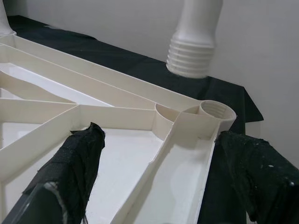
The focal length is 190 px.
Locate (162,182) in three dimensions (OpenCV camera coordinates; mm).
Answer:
(12, 69, 186)

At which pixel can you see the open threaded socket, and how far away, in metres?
[217, 112], 0.279 metres

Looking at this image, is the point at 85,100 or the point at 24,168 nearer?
the point at 24,168

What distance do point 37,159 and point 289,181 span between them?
0.21m

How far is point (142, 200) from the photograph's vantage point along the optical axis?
167 mm

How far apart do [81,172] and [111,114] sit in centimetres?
17.2

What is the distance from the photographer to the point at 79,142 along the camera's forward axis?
7.7 cm

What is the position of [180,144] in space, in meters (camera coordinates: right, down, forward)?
(0.039, 0.041, 0.239)

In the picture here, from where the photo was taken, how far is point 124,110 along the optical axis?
0.24 meters

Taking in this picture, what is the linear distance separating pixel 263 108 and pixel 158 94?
1.259 ft

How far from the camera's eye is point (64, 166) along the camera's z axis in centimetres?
6.3

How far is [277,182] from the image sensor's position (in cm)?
6.2

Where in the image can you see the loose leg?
(192, 51)

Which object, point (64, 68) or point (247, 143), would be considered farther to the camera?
point (64, 68)

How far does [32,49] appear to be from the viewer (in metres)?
0.39

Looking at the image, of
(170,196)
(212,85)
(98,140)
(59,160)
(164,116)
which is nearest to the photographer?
(59,160)

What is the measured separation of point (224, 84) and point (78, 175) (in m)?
0.50

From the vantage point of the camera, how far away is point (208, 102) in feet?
0.90

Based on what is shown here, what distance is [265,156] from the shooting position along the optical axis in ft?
0.23
